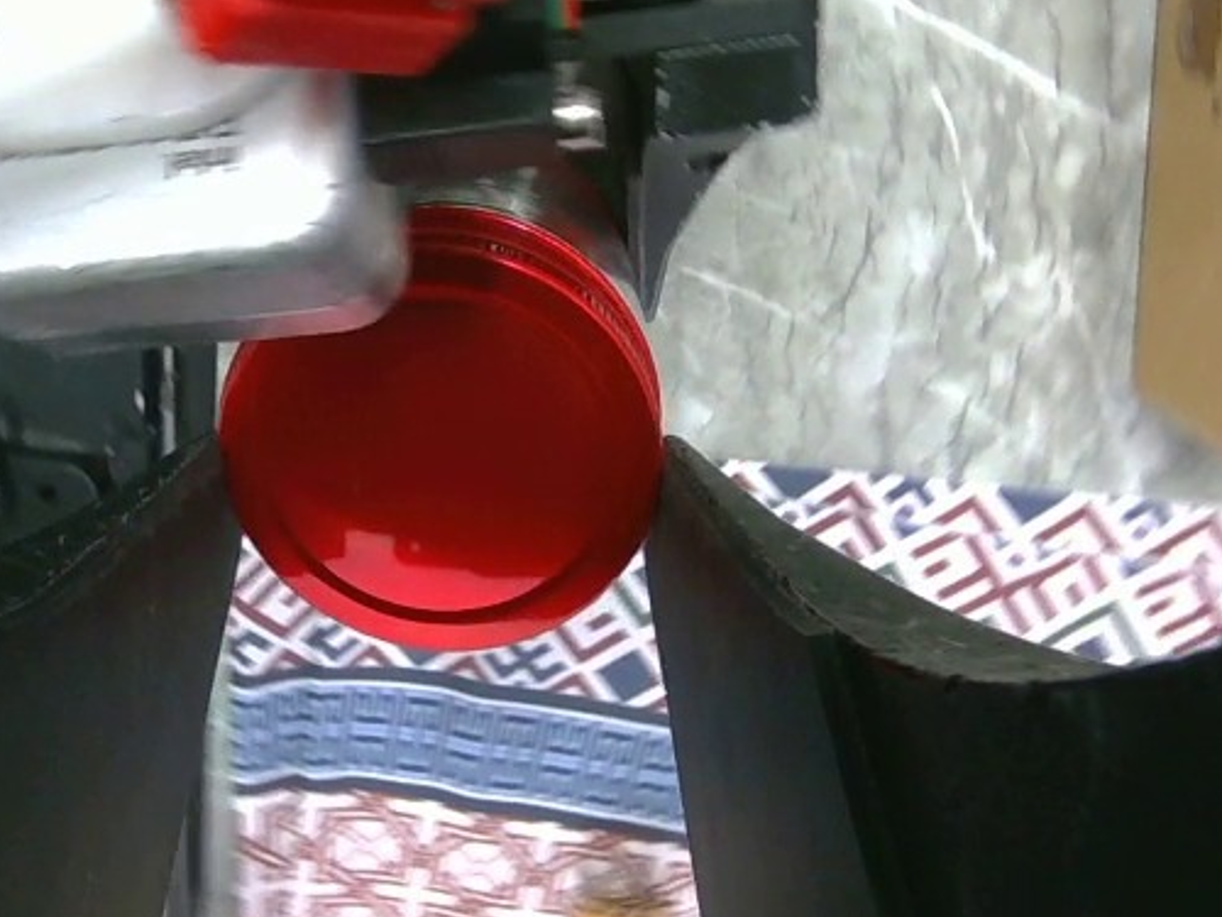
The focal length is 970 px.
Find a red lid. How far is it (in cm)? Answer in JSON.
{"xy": [446, 465], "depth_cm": 13.5}
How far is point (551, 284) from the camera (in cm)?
12.7
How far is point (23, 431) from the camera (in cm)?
27.3
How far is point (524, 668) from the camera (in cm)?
28.7
